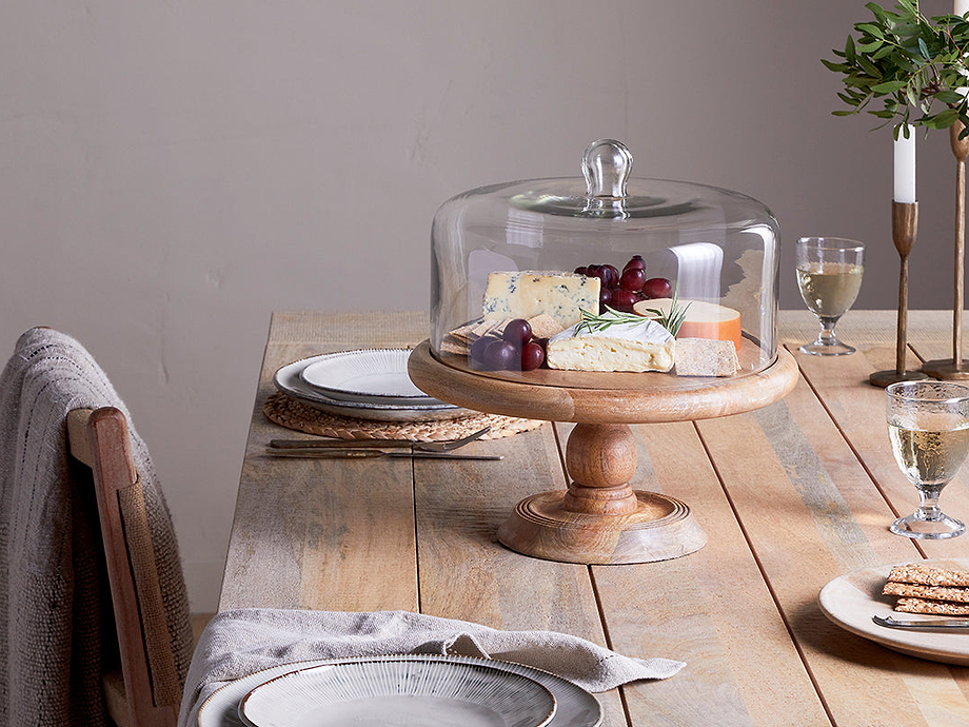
Between the silver fork and the cake stand wooden platter, the lens is nearest to the cake stand wooden platter.
Between the woven round placemat and the spot at (251, 532), the lens is nearest to the spot at (251, 532).
Between the spot at (277, 594) and the butter knife located at (369, 453), the lens is nearest to the spot at (277, 594).
The glass dome cloche sits 167 centimetres from the camera.
The silver fork located at (381, 443) lies at a distance from the cake stand wooden platter located at (600, 447) of about 31 centimetres.
The z-distance from the camera to the spot at (540, 479) is 178 centimetres.
The estimated depth of the spot at (289, 487) from the camera is 176 centimetres.
The distance from the butter knife located at (369, 453) to the glass dome cloche located at (607, 275) is 32 centimetres.
